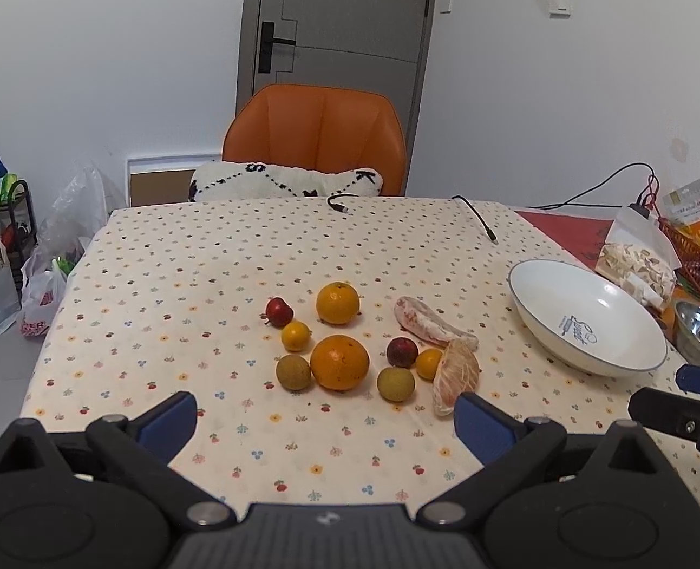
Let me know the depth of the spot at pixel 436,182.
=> It's about 1829 mm away.
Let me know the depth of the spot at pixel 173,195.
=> It's about 1589 mm away.
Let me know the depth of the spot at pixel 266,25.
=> It's about 1444 mm away.
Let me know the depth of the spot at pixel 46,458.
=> It's about 61 mm away.
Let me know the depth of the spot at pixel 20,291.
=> It's about 1290 mm away.
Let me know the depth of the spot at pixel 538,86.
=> It's about 1153 mm away.
